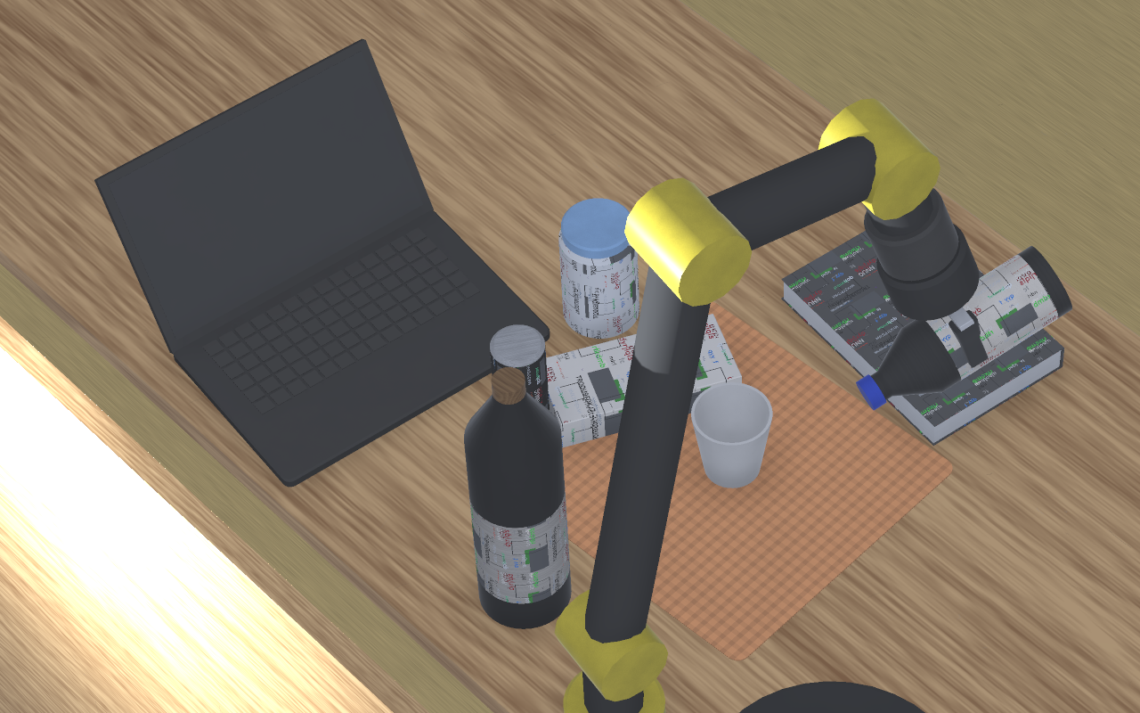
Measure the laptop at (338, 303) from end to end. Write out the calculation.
Physical size ≈ 36.2 cm
Opposite edges: (226, 109), (406, 421)
Size in the image = √((406 - 226)² + (421 - 109)²) = 360 px
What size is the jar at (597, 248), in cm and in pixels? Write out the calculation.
Physical size ≈ 14.6 cm
Opposite edges: (595, 198), (603, 337)
Size in the image = √((603 - 595)² + (337 - 198)²) = 139 px
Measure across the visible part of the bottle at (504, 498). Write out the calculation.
Physical size ≈ 8.6 cm
Opposite edges: (469, 501), (565, 494)
Size in the image = √((565 - 469)² + (501 - 494)²) = 96 px
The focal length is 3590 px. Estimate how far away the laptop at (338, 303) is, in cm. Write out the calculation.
Distance = focal length · physical size / size in the image = 3590 · 36.2 / 360 = 361.0 cm
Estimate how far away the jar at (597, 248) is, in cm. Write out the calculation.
Distance = focal length · physical size / size in the image = 3590 · 14.6 / 139 = 377.1 cm
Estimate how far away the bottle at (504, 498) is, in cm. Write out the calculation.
Distance = focal length · physical size / size in the image = 3590 · 8.6 / 96 = 321.6 cm
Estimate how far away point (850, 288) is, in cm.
359.4
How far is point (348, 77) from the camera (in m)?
3.638
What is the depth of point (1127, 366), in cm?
355.3
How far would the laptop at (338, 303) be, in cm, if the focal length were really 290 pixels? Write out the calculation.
Distance = focal length · physical size / size in the image = 290 · 36.2 / 360 = 29.2 cm
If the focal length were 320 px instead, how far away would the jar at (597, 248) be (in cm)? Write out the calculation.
Distance = focal length · physical size / size in the image = 320 · 14.6 / 139 = 33.6 cm
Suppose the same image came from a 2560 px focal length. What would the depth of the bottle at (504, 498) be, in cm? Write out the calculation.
Distance = focal length · physical size / size in the image = 2560 · 8.6 / 96 = 229.3 cm
